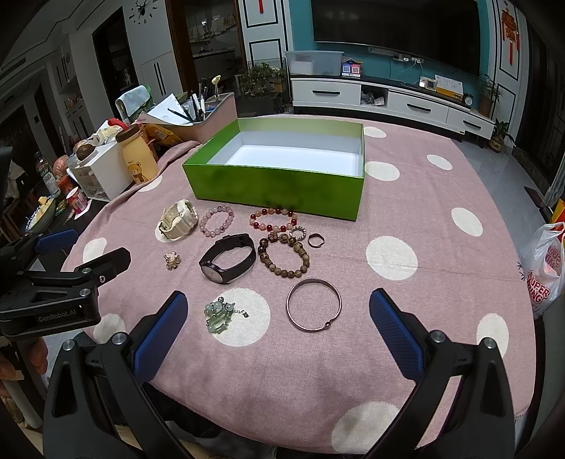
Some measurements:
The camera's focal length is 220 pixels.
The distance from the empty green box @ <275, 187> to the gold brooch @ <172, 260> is 6.8 inches.
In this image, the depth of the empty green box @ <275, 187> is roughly 11.5 inches.
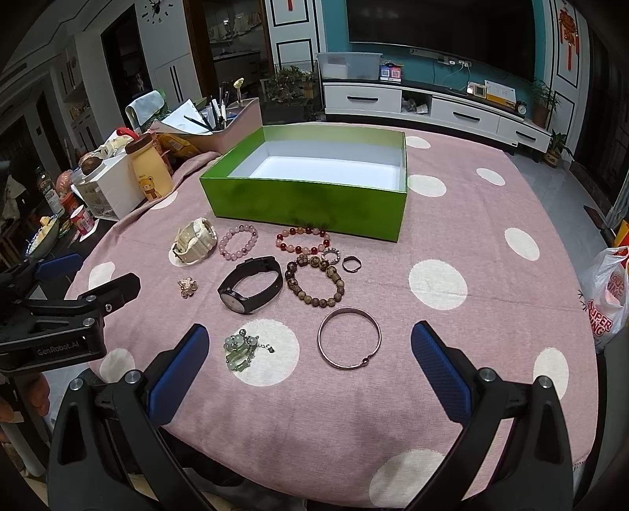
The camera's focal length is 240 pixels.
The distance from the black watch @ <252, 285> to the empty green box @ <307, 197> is 4.7 inches.
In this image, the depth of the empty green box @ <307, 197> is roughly 10.9 inches.
